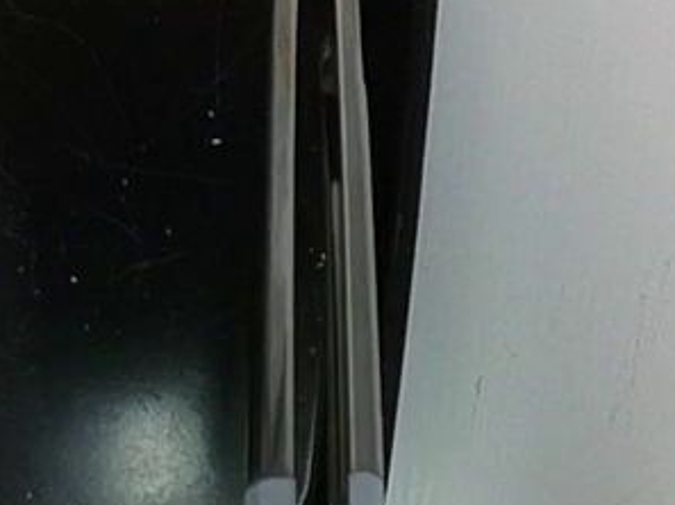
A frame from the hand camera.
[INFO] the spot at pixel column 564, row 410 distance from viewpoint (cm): 23.6
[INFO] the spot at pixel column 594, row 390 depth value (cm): 23.8
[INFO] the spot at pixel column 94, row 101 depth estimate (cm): 20.1
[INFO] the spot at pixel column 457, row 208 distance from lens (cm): 22.4
